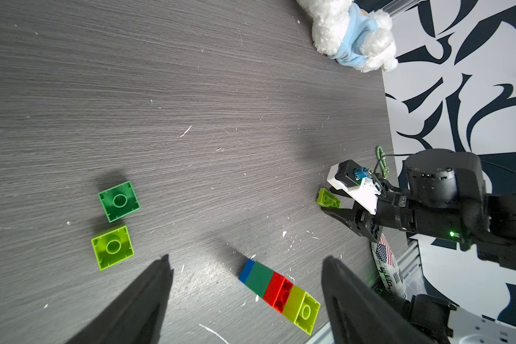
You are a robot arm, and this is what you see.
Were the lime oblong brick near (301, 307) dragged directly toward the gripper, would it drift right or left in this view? left
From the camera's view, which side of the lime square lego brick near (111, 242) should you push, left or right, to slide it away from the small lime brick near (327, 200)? right
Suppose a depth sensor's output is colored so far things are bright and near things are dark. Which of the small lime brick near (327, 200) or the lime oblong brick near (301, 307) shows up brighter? the small lime brick
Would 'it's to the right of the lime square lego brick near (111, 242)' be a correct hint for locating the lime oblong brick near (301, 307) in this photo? yes
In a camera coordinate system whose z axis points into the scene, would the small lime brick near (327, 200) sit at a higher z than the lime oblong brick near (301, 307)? yes
